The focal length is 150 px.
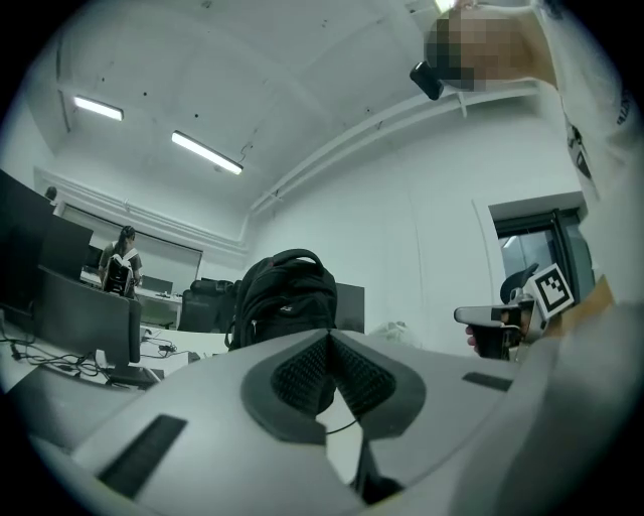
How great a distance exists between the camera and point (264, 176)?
2.590 meters

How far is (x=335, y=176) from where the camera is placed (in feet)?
6.821

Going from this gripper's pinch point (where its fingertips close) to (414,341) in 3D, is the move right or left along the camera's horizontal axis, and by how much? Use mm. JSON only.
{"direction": "right", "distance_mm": 626}

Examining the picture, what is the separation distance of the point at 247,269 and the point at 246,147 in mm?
2435

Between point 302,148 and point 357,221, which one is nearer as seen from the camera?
point 357,221

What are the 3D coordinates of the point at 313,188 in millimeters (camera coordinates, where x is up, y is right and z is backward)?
(1107, -166, -2356)

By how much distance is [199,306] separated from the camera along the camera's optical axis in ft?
5.180

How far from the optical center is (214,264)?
2.915 meters

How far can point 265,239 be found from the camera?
298.0cm

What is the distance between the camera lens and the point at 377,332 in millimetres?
949

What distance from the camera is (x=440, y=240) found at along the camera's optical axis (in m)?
1.015

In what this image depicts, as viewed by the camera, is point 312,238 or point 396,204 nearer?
point 396,204

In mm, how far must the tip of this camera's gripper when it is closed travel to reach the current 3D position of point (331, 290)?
333

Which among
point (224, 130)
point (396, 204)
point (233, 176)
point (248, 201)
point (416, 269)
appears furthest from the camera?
point (248, 201)

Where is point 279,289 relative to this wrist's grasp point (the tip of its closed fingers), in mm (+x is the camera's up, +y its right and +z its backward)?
(-31, -121, -263)

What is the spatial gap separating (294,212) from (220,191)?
5.800 feet

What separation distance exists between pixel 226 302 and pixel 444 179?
2357mm

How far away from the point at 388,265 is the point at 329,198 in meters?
1.276

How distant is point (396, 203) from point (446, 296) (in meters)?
0.936

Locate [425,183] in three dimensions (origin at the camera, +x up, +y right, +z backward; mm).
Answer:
(682, 950, -1189)

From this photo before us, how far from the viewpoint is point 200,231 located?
7.867ft

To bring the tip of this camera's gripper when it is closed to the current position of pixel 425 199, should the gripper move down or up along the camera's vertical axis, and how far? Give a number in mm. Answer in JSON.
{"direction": "up", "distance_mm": 569}

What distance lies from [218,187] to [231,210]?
0.548 metres

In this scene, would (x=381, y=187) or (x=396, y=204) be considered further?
(x=381, y=187)

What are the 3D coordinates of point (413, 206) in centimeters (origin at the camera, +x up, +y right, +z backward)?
(46.0, 81.2, -122.8)

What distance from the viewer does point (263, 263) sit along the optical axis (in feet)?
1.315

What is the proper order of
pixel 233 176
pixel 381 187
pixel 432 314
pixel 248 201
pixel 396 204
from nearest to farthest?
pixel 432 314 → pixel 396 204 → pixel 381 187 → pixel 233 176 → pixel 248 201
